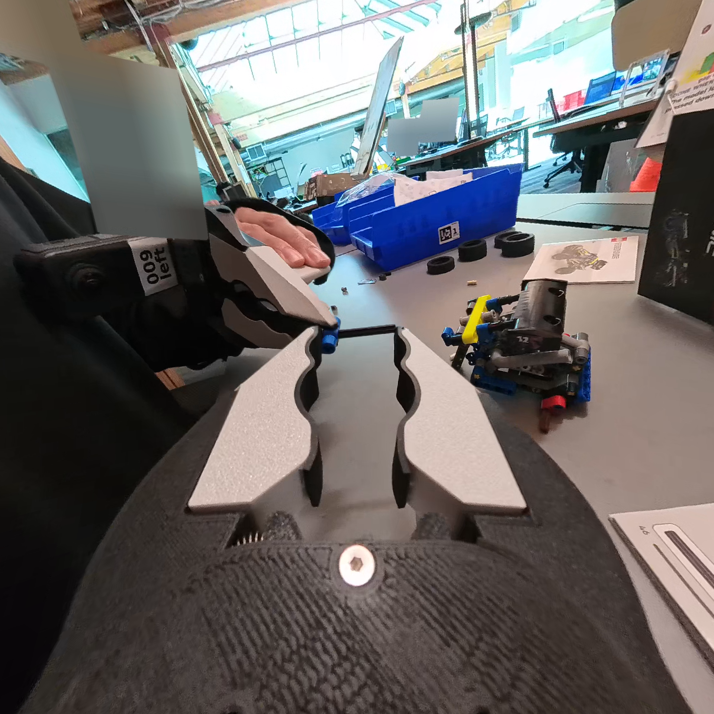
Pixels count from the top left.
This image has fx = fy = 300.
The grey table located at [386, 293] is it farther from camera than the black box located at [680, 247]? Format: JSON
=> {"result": true}
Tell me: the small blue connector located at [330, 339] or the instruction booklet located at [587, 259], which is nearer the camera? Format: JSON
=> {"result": "small blue connector"}
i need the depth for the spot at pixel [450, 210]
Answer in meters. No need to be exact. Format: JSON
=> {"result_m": 0.53}
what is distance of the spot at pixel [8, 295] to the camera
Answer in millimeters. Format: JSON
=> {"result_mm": 164}
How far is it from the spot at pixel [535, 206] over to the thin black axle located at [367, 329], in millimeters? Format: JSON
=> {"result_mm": 688}
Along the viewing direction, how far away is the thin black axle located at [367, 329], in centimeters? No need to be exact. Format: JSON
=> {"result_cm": 16}
